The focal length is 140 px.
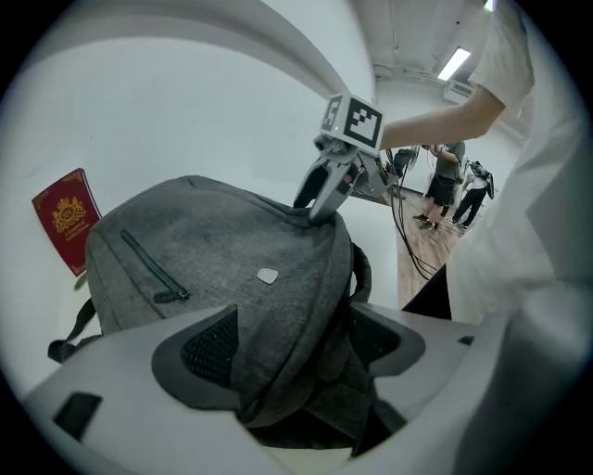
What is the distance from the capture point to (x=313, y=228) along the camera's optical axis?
0.671 ft

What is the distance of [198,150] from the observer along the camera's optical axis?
1.236ft

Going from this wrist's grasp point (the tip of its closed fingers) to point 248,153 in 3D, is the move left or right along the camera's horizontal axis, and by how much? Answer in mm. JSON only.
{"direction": "left", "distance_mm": 223}

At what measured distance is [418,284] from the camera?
3.403ft

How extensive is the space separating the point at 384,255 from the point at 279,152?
0.774 metres

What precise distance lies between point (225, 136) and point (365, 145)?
0.538 m

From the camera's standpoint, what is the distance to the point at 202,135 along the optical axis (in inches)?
14.31

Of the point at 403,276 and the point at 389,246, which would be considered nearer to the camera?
the point at 389,246

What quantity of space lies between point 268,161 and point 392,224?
2.174 feet

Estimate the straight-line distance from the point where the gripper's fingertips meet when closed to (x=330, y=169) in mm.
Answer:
183

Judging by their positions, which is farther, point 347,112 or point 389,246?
point 389,246

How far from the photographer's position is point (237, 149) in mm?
508

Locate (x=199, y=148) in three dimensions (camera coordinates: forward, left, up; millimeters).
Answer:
(377, 330, 304)

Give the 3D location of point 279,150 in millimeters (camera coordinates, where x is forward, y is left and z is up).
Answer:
(725, 96, 497)

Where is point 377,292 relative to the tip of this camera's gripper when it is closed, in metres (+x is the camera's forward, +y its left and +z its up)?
(0.055, -0.101, -0.021)

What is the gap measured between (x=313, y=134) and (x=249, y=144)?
2.218 ft

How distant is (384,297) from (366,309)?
12.6 cm

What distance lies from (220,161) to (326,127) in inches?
18.55

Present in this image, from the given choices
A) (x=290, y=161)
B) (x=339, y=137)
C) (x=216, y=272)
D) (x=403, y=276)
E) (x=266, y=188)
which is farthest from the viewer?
(x=403, y=276)

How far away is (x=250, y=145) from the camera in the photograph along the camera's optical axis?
55.2 centimetres

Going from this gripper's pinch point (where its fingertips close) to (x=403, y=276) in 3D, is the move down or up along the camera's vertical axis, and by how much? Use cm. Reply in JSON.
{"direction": "down", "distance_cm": 32.2}

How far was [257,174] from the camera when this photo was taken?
658 millimetres

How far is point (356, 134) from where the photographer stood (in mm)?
136

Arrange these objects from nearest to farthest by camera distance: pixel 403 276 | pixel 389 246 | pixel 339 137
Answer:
pixel 339 137 → pixel 389 246 → pixel 403 276

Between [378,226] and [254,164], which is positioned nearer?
[378,226]

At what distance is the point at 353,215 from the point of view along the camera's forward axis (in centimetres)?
33.3

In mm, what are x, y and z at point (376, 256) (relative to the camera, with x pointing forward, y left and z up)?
(222, -140, -33)
